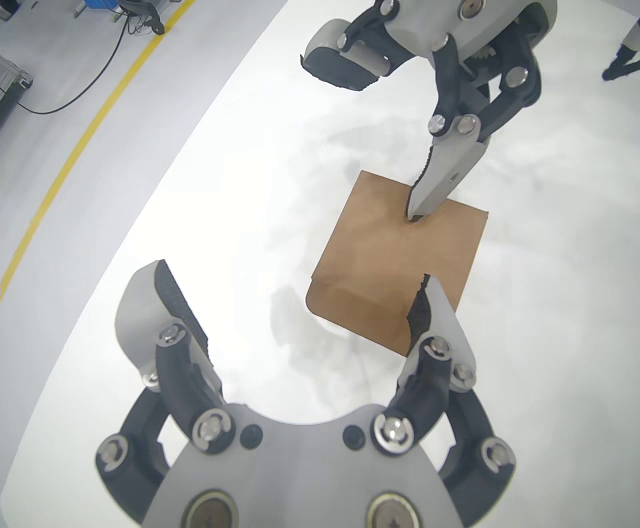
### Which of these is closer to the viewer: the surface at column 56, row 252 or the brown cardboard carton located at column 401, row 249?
The brown cardboard carton located at column 401, row 249 is closer.

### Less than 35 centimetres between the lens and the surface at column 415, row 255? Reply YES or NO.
YES

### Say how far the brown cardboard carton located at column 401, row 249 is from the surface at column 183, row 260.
My estimate is 23 centimetres.

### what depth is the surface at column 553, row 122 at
It's roughly 22 centimetres from the lens.

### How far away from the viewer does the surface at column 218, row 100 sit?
30 centimetres, roughly.

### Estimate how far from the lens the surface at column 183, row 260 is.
Roughly 27 centimetres from the viewpoint.

